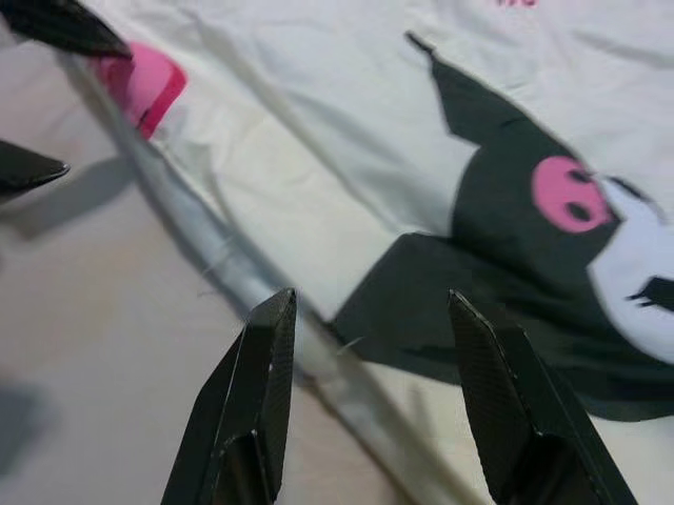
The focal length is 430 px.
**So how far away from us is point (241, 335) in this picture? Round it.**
9 cm

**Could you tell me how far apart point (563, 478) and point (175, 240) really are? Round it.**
15 cm

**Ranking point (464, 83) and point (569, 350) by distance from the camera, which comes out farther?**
point (464, 83)

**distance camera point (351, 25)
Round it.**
20 cm

